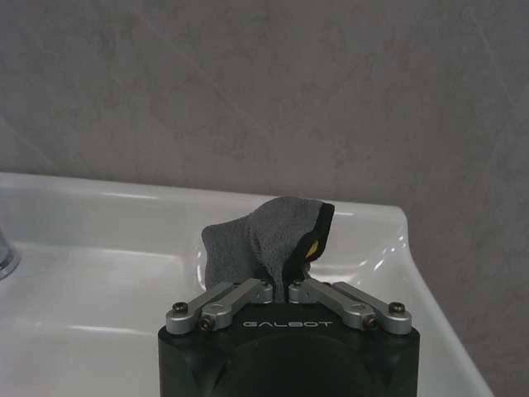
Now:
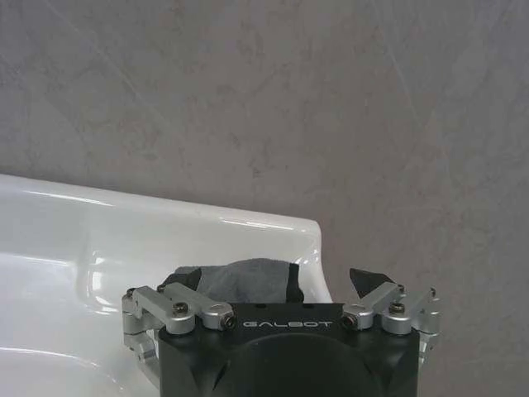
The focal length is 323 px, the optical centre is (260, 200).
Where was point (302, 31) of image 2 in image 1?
[384, 20]
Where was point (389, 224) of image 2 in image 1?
[475, 207]
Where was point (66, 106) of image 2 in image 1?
[166, 117]
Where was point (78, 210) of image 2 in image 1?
[181, 210]
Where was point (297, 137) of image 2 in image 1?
[380, 127]
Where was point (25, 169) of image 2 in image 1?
[132, 176]
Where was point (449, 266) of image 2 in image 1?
out of view
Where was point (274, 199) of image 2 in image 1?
[356, 189]
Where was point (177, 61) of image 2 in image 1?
[264, 65]
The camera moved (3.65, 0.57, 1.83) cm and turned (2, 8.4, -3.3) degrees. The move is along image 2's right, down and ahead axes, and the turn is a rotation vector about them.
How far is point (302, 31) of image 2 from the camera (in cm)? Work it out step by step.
Same point in image 1: (384, 20)
Lens distortion: small
With the camera's turn undone = (384, 20) rotated by (-2, -8.4, 3.3) degrees = (340, 48)
Disparity in x = 340 - 302 = 38 px
Pixels from centre = 340 - 260 = 80 px
Depth = (focal length × move right - pixels from centre × move ahead) / disparity = (323 × 3.65 - 80 × 1.83) / 38 = (1178.95 - 146.4) / 38 = 1032.55 / 38 = 27.2 cm
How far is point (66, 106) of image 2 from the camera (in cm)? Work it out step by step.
Same point in image 1: (166, 117)
Lens distortion: small
With the camera's turn undone = (166, 117) rotated by (-2, -8.4, 3.3) degrees = (118, 118)
Disparity in x = 118 - 66 = 52 px
Pixels from centre = 118 - 260 = -142 px
Depth = (focal length × move right - pixels from centre × move ahead) / disparity = (323 × 3.65 - (-142) × 1.83) / 52 = (1178.95 - (-259.86)) / 52 = 1438.81 / 52 = 27.7 cm
